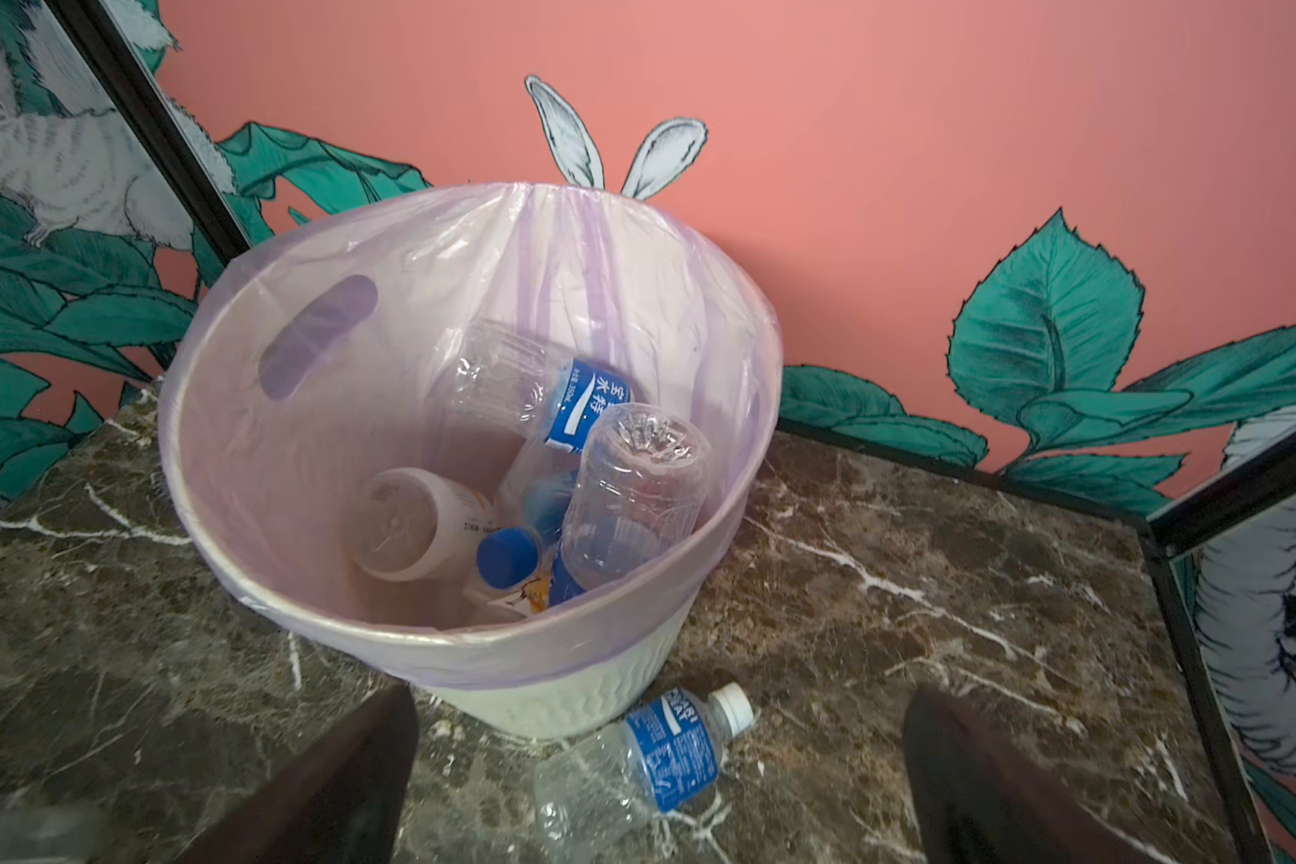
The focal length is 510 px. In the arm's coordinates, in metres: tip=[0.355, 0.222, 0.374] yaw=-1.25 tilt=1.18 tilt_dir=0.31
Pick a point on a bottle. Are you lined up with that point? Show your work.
Bottle: at (644, 765)
Spot straight below the gripper: (636, 853)
Gap right in the picture ≈ 0.004 m
Gap up in the picture ≈ 0.040 m
Picture right, in the arm's axes = (cos(yaw), sin(yaw)) = (cos(-1.25), sin(-1.25)) = (0.315, -0.949)
Picture up, in the arm's axes = (-sin(yaw), cos(yaw)) = (0.949, 0.315)
Move = gap right × picture right + gap up × picture up = 0.004 × (0.315, -0.949) + 0.040 × (0.949, 0.315) = (0.039, 0.009) m
Target = tip + move = (0.355, 0.222) + (0.039, 0.009) = (0.394, 0.231) m
Distance to move = √(0.039² + 0.009²) = 0.040 m
Lined up (within 0.02 m)? 0.040 ≥ 0.02, so no
